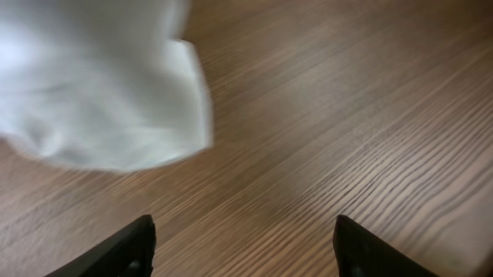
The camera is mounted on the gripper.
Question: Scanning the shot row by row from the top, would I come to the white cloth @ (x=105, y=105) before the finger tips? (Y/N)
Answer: Y.

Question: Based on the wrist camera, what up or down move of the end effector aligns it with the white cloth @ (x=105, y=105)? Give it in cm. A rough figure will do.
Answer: up by 1

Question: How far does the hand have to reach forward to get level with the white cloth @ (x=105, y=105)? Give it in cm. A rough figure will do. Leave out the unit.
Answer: 12

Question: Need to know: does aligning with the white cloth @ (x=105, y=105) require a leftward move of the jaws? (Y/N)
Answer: Y.

